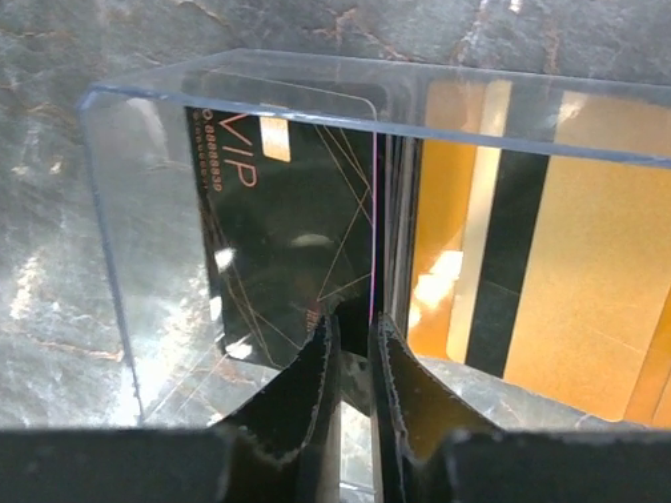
Query: What's nearer the camera in this picture, the surface at 424,237 or the surface at 87,51?
Result: The surface at 424,237 is closer.
Query: which one is more distant the surface at 156,172 or the surface at 531,245
Result: The surface at 156,172 lies farther out.
Query: How much distance separates the camera from the surface at 192,80?
Result: 162 mm from the camera.
Query: Depth reading at the surface at 181,153?
Result: Roughly 196 mm.
Query: How far back from the lens is the surface at 357,8?
Result: 152 mm from the camera.
Query: Please determine how far apart the surface at 531,245 and the surface at 181,153 are.
Result: Just about 117 mm.
